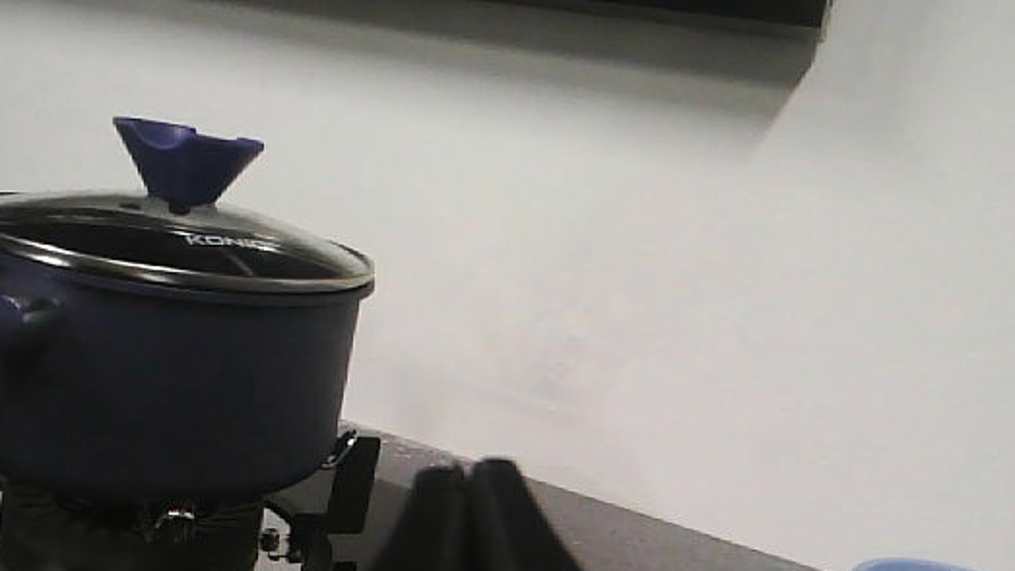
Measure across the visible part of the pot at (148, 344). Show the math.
Physical size: about 13.6 cm
Edges: (75, 195), (203, 500)
Apparent size = sqrt((203 - 75)^2 + (500 - 195)^2) = 331 px
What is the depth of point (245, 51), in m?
0.666
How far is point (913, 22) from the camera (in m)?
0.533
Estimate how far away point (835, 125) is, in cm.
55.1
